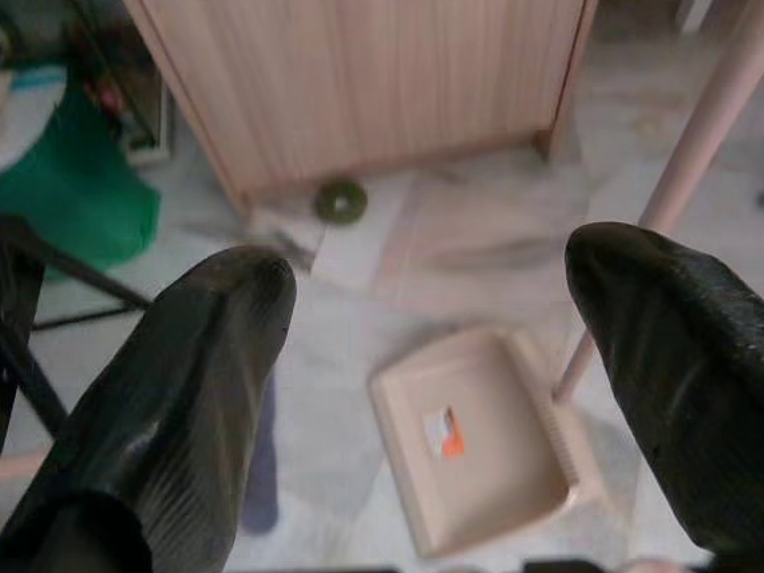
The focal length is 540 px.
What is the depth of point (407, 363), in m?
0.807
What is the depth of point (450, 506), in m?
0.710
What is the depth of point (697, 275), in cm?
7.1
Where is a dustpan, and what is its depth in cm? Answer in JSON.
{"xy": [479, 442], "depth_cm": 74.6}
